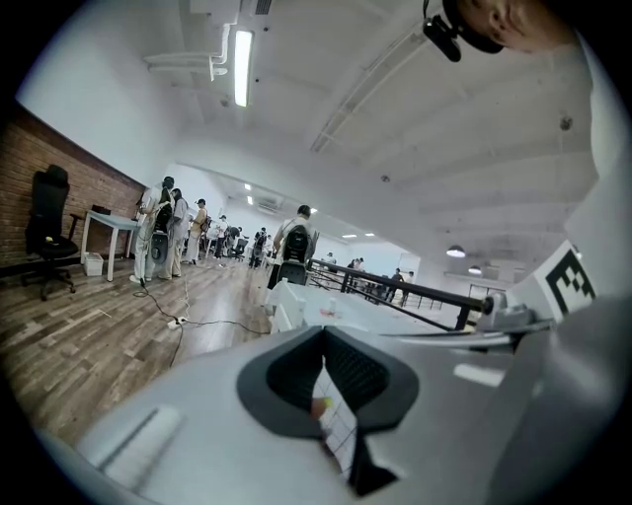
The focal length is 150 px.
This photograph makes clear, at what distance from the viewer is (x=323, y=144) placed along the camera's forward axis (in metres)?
2.708

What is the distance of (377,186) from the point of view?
357.7cm

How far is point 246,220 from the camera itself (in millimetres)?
5014

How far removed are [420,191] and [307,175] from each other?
288.6 cm

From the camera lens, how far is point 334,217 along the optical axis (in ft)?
11.135

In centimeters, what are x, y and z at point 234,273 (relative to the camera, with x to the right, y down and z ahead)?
(-224.2, 57.7, 356.1)

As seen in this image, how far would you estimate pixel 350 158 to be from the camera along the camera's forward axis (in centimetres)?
313.5

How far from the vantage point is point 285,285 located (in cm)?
70.1

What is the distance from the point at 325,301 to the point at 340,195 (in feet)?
9.662

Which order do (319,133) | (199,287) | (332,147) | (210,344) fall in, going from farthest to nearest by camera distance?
(332,147), (319,133), (199,287), (210,344)

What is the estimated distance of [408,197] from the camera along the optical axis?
3.787 m

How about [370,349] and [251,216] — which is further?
[251,216]

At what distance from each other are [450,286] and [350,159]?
5.904 meters

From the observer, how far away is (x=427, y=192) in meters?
3.203

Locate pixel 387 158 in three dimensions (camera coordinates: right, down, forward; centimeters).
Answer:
(144.0, -200.5, 271.3)

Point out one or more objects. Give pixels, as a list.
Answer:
- chair [48, 219]

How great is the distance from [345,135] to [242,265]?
4897 millimetres

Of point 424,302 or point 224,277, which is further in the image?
point 424,302
